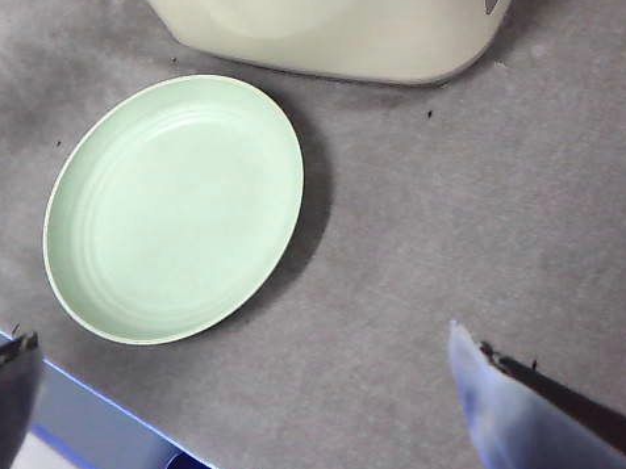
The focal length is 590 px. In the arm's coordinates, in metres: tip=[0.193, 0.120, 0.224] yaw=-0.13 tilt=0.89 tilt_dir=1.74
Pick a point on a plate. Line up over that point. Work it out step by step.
Plate: at (172, 209)
Where the gripper would land: (387, 458)
Gap right in the picture ≈ -0.134 m
Gap up in the picture ≈ 0.170 m
Picture right, in the arm's axes = (cos(yaw), sin(yaw)) = (cos(-0.13), sin(-0.13)) = (0.992, -0.130)
Picture up, in the arm's axes = (-sin(yaw), cos(yaw)) = (0.130, 0.992)
Move = gap right * picture right + gap up * picture up = -0.134 * (0.992, -0.130) + 0.170 * (0.130, 0.992) = (-0.111, 0.186) m
New position = tip + move = (0.193, 0.120) + (-0.111, 0.186) = (0.082, 0.306) m
Length of the move = sqrt((-0.111)^2 + 0.186^2) = 0.217 m
Lined up to begin with (within 0.02 m)? 0.217 >= 0.02, so no
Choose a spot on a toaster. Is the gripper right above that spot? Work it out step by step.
Toaster: at (371, 0)
Where the gripper would land: (387, 458)
Gap right in the picture ≈ 0.027 m, ignoring height (the point only appears left of the landing spot because of the viewpoint)
Gap up in the picture ≈ 0.217 m
Picture right, in the arm's axes = (cos(yaw), sin(yaw)) = (cos(-0.13), sin(-0.13)) = (0.992, -0.130)
Picture up, in the arm's axes = (-sin(yaw), cos(yaw)) = (0.130, 0.992)
Move = gap right * picture right + gap up * picture up = 0.027 * (0.992, -0.130) + 0.217 * (0.130, 0.992) = (0.055, 0.212) m
New position = tip + move = (0.193, 0.120) + (0.055, 0.212) = (0.248, 0.332) m
Length of the move = sqrt(0.055^2 + 0.212^2) = 0.219 m
Lined up (within 0.02 m)? 0.219 >= 0.02, so no
